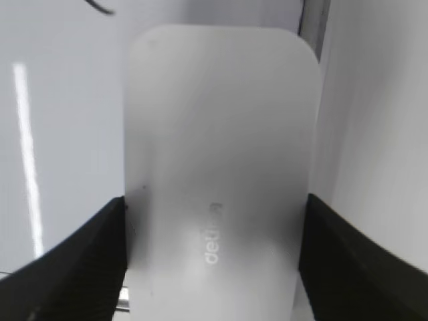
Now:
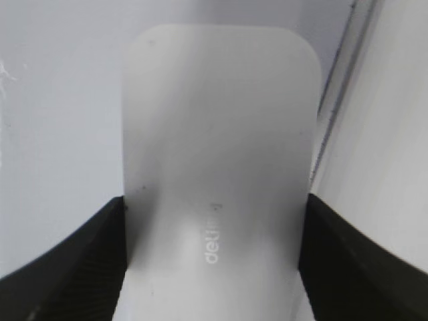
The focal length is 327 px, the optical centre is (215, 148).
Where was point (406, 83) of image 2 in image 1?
out of view
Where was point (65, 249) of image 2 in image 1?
on the gripper
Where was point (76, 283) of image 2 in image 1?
on the gripper
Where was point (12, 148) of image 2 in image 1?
out of view
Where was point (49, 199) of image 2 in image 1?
[1, 110]
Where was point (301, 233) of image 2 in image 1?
on the gripper
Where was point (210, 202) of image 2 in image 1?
moved
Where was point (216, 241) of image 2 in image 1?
moved
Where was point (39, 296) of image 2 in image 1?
on the gripper
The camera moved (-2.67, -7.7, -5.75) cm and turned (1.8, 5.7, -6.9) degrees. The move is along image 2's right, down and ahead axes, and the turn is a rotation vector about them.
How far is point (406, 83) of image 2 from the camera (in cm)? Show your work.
Same point in image 1: out of view, so can't triangulate
Estimated depth ≈ 23.9 cm
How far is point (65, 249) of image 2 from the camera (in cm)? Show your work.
Same point in image 1: it moves with the camera, so can't triangulate
Estimated depth ≈ 8.2 cm
